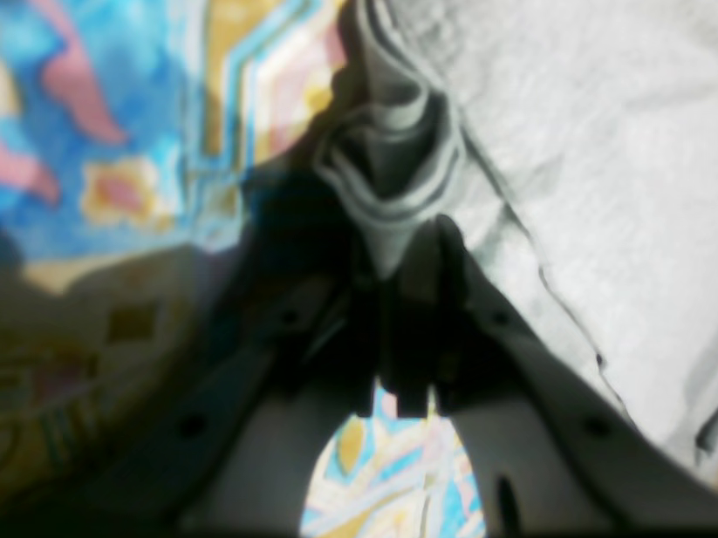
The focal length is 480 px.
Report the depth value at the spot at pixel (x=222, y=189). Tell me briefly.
Close to 0.097 m.

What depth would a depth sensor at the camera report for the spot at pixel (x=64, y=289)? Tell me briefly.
Close to 0.086 m.

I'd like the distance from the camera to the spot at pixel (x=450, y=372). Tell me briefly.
I'd estimate 0.096 m.

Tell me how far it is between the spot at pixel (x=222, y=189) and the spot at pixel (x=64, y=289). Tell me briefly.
The distance is about 0.032 m.

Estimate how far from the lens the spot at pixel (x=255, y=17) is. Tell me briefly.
0.090 m, roughly.

